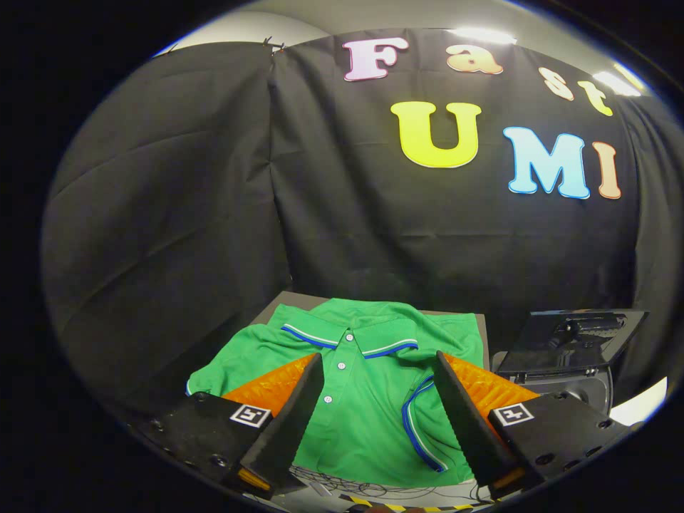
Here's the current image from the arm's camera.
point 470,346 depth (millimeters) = 250
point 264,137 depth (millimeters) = 753
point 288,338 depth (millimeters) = 308
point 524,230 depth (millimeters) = 686
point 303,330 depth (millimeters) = 313
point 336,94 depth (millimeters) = 674
